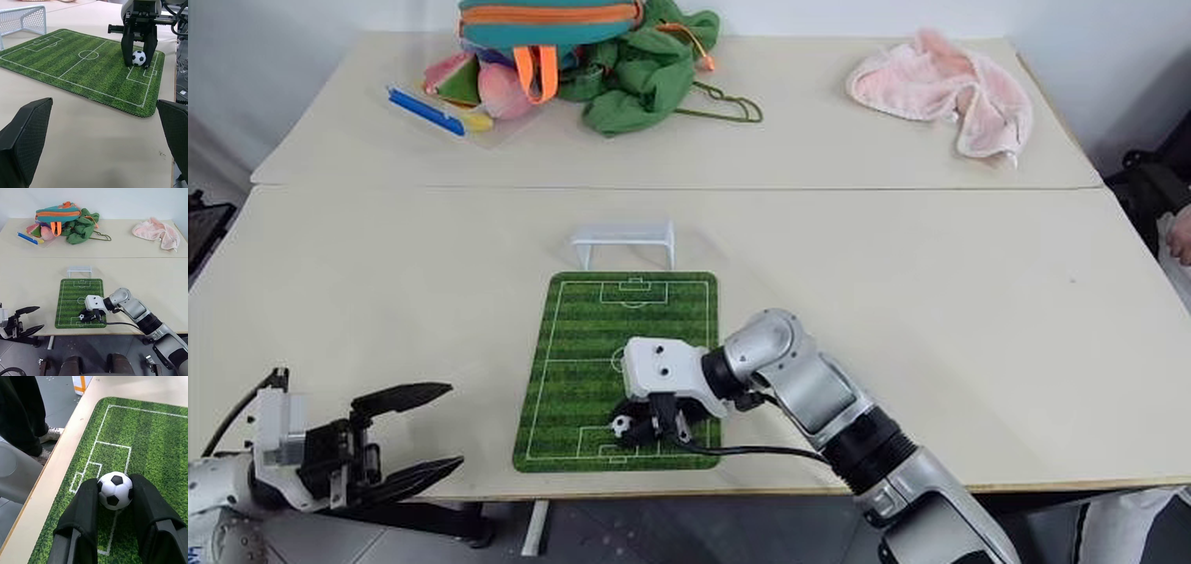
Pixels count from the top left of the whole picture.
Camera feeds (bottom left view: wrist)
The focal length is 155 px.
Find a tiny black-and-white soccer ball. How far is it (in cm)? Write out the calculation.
Location: (115, 490)
Endpoints: (113, 471), (117, 509)
Span in pixels = sqrt((117 - 113)^2 + (509 - 471)^2) = 38 px
True span: about 2.2 cm
Depth = focal length * true span / span in pixels = 155 * 2.2 / 38 = 9.0 cm
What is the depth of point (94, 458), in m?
0.122
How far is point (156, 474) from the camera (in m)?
0.112
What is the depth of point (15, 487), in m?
0.276
